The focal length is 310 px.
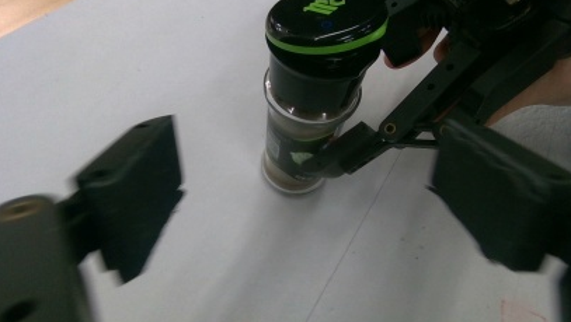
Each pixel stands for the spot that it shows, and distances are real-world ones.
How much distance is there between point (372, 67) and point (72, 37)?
0.784 ft

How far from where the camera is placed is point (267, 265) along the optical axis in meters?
0.17

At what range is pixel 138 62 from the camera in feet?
0.76

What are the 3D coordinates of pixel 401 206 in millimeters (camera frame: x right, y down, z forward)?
(73, 29, 190)

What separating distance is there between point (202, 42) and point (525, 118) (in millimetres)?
262

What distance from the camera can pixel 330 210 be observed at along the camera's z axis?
0.18 m

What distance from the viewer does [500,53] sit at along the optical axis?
0.384ft

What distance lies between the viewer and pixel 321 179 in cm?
18.7

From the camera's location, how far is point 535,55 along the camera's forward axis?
0.10 m

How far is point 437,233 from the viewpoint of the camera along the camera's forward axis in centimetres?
18.3

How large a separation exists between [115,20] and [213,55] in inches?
3.56

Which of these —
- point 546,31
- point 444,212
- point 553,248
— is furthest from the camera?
point 444,212

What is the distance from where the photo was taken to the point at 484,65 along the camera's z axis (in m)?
0.12

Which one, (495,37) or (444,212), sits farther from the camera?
(444,212)

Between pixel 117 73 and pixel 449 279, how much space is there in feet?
0.85

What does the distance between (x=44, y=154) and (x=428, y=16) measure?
231mm

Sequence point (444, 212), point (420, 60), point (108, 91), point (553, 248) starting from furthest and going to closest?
point (420, 60)
point (108, 91)
point (444, 212)
point (553, 248)

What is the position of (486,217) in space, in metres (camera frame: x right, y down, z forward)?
(0.047, 0.013, 0.070)

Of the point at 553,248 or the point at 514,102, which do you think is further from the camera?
the point at 514,102

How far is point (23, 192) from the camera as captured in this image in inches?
6.96

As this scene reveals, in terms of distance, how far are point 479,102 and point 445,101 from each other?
0.01 meters

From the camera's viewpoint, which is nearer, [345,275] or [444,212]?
[345,275]

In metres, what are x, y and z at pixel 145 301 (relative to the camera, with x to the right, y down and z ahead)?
(-0.071, 0.071, 0.153)
